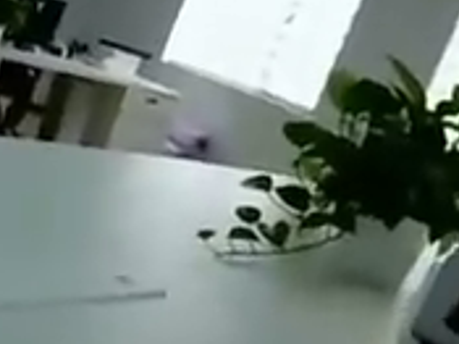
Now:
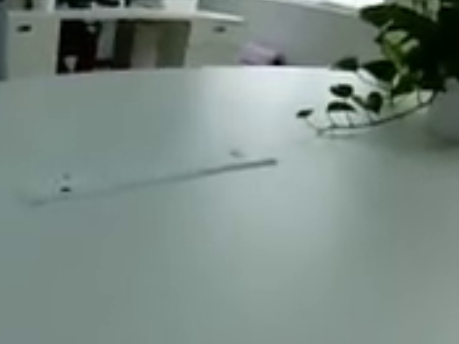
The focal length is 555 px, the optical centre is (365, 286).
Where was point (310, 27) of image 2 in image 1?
[242, 115]
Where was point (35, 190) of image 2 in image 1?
out of view
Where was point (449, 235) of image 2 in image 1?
out of view
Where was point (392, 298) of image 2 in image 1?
out of view
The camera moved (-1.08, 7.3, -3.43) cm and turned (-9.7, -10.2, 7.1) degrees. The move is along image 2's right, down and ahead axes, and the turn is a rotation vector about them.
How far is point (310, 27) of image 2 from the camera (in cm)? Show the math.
Match in image 1: (242, 115)
Lens distortion: too large to triangulate
Depth by eye ~ 332.0 cm
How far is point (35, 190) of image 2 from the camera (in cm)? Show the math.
Match in image 1: out of view, so can't triangulate
Depth by eye ~ 44.3 cm
